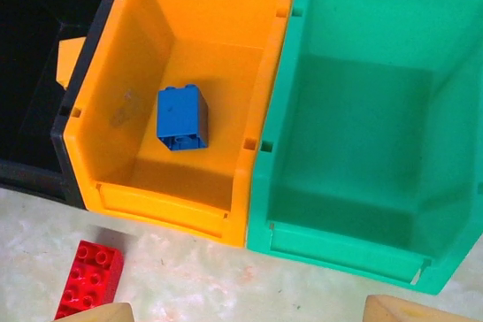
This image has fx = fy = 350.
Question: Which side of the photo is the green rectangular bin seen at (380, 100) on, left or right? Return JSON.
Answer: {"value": "right"}

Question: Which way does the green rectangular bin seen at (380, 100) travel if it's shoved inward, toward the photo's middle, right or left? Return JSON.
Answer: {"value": "left"}

